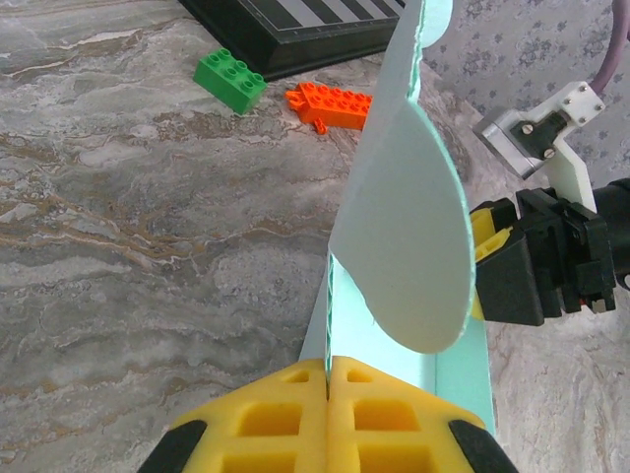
Please work out how wide the green brick seen at (223,76) is. Give it in cm.
Answer:
5.1 cm
How far is the green brick seen at (223,76) from me, looking through this camera in cm?
Answer:
29.8 cm
What's the as-the-crow-flies distance from the orange brick seen at (320,105) to the green brick seen at (223,76) in cm?
Answer:
8.9 cm
I'd like the distance from the camera to the orange brick seen at (320,105). Give it in cm.
Answer:
34.5 cm
